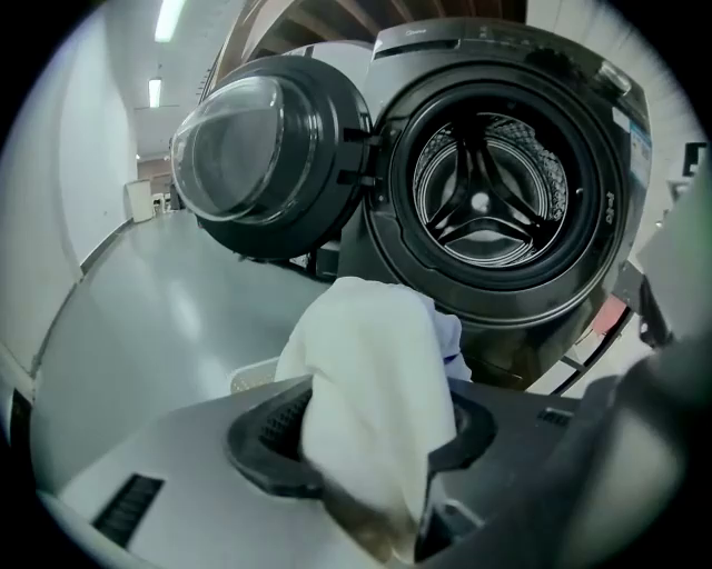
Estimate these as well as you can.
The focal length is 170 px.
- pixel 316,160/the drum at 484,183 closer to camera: pixel 316,160
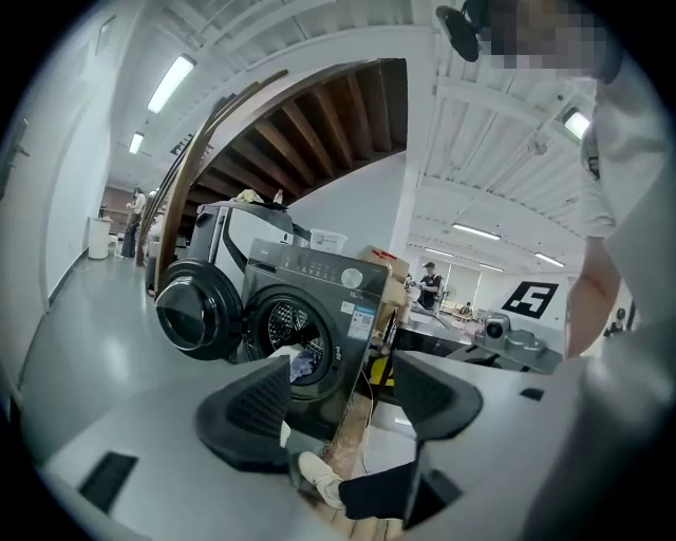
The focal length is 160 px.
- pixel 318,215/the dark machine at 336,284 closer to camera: dark machine at 336,284
